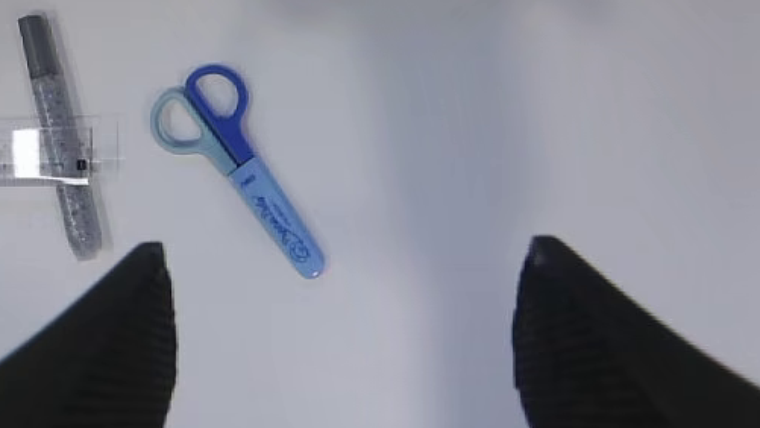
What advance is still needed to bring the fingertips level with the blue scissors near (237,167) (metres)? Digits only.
0.24
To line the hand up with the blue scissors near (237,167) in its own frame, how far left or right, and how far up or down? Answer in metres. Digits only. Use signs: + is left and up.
(0.05, -0.12)
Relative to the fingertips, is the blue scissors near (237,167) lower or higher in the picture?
higher
